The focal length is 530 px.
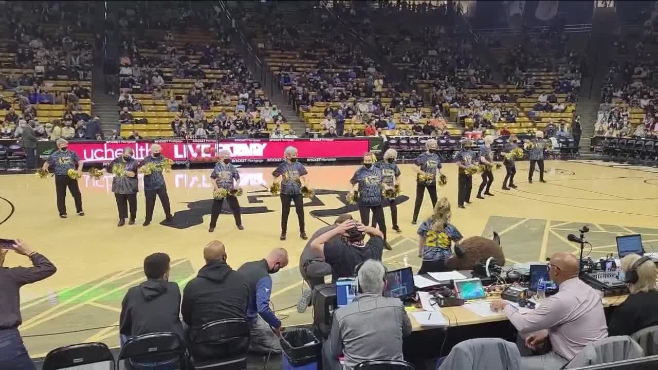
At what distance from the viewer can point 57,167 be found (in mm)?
10781

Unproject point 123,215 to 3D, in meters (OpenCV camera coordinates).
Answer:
(-4.04, 0.59, 10.40)

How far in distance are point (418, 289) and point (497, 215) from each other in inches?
276

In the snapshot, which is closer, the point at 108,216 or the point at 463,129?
the point at 108,216

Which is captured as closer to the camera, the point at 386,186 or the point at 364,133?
the point at 386,186

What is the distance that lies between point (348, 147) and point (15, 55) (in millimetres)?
15265

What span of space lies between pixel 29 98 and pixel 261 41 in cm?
1311

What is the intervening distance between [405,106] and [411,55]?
688cm

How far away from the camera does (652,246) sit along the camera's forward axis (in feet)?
29.1

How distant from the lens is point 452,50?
33250mm

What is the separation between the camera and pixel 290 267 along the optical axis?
786 cm

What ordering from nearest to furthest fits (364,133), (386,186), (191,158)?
(386,186) < (191,158) < (364,133)

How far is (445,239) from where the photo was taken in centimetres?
660

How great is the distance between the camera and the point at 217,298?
4348mm

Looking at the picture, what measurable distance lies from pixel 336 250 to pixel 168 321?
5.84 feet

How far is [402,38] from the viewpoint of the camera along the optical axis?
3334 centimetres

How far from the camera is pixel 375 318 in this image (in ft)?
12.6

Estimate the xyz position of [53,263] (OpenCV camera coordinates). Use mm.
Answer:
(-4082, 1162, 7852)

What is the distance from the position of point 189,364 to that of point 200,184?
11.3 meters

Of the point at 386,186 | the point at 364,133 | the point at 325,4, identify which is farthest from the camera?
the point at 325,4

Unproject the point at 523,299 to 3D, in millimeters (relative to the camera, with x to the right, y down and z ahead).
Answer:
(1768, 1044, 4812)

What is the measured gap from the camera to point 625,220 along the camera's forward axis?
1098 centimetres

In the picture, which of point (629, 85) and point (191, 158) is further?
point (629, 85)
